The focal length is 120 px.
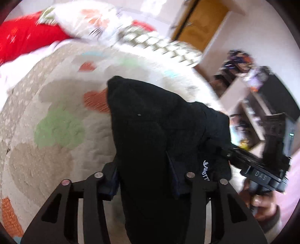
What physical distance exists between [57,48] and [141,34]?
363 millimetres

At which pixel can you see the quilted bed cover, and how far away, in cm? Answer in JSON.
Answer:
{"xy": [56, 105], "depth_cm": 17.4}

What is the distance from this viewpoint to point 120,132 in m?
0.106

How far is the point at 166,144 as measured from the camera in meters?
0.119

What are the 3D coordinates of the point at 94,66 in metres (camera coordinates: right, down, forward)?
(-0.136, -0.154, 0.268)

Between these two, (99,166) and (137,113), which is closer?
(137,113)

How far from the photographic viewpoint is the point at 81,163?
13.9cm

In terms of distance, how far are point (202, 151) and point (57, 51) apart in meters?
0.499

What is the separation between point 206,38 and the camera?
194.8 centimetres

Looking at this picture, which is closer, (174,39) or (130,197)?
(130,197)

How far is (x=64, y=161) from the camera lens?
13.0cm

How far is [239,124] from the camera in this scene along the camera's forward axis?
45.64 inches

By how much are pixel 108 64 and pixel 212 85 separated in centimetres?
220.4

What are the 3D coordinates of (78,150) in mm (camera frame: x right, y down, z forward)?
(-98, 41, 147)

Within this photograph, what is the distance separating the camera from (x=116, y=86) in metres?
0.136

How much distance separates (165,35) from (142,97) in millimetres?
2069

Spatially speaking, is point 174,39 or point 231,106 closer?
point 231,106

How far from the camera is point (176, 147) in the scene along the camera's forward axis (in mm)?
129
